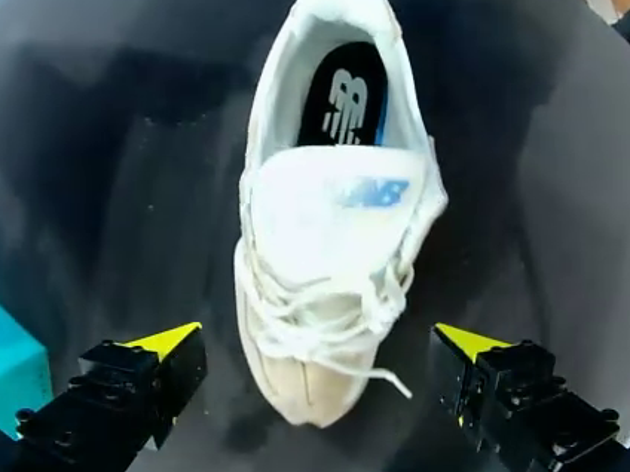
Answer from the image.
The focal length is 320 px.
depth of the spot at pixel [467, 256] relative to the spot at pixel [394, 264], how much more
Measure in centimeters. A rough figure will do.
11
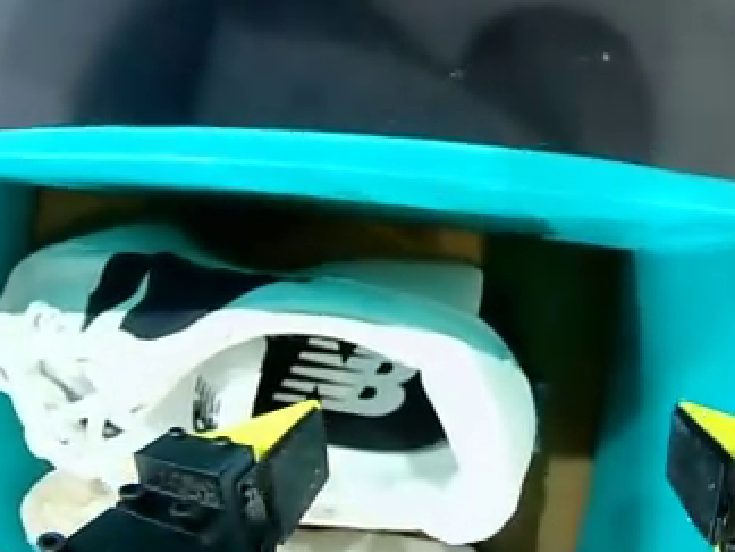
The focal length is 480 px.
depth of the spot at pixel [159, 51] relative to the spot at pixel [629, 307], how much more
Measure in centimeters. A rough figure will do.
6
